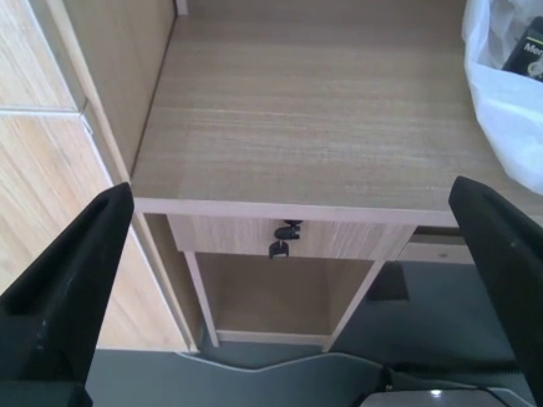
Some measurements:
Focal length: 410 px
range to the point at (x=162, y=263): 571 millimeters
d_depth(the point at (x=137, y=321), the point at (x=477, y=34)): 361 millimeters
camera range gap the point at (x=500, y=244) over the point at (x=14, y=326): 32 millimeters
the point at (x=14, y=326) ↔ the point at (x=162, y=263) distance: 512 millimeters
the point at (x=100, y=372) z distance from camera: 967 millimeters
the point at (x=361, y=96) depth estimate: 507 millimeters
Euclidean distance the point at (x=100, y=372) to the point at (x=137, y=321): 303 millimeters
